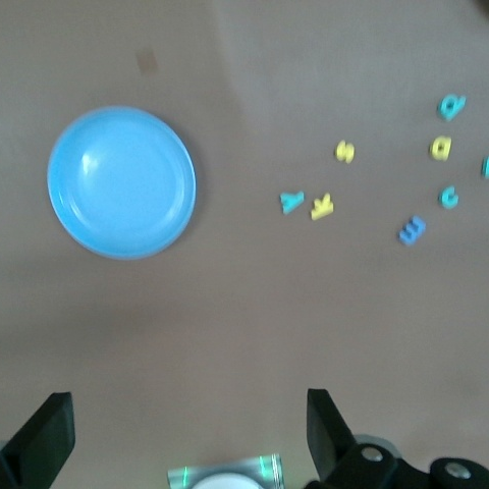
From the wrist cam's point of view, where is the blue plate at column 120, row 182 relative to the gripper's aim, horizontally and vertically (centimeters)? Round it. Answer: 12 centimeters to the left, 12 centimeters up
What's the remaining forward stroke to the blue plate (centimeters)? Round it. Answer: ~39 centimeters
